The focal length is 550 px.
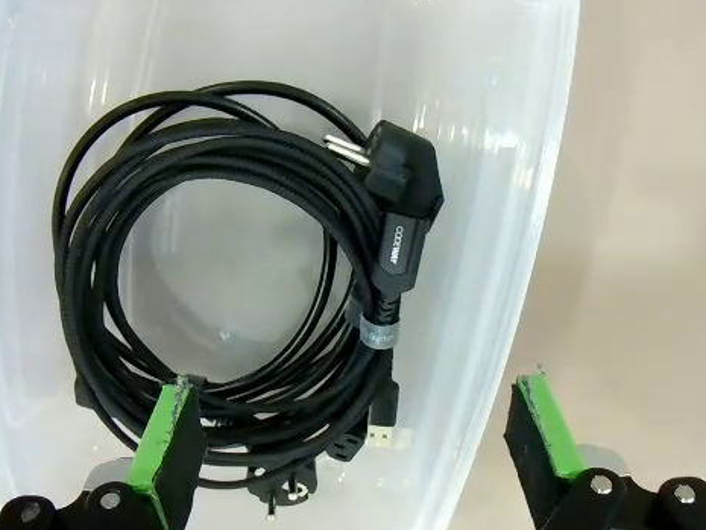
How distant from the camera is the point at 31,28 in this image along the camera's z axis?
7.53 inches

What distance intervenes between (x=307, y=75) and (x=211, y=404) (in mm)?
167

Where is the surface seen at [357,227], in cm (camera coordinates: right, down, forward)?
(0.2, -1.5, 22.1)

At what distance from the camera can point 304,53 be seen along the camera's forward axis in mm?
248

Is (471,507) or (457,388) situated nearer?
(457,388)

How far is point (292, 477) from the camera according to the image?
0.26m

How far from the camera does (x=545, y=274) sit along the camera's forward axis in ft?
0.97

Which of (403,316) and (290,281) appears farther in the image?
(403,316)

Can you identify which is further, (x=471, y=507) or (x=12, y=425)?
(x=471, y=507)

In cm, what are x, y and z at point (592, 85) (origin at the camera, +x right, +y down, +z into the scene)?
(12.8, -9.8, 26.7)

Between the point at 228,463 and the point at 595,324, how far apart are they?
0.22 m

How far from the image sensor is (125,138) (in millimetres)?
241

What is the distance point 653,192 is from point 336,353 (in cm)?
20.2

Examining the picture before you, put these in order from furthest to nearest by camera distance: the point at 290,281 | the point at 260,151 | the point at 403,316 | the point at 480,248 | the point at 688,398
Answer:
the point at 688,398 → the point at 403,316 → the point at 290,281 → the point at 260,151 → the point at 480,248

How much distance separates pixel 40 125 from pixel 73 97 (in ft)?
0.08

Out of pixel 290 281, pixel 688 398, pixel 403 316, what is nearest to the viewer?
pixel 290 281

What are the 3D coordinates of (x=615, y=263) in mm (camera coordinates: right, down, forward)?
(152, -2, 296)

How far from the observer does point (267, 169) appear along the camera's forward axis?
0.22 m

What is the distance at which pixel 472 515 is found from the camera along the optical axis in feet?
1.12

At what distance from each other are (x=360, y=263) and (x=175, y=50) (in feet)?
0.45

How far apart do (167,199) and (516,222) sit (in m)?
0.17

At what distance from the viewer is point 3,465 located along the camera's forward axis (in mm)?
213

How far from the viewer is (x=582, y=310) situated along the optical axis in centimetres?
30.3
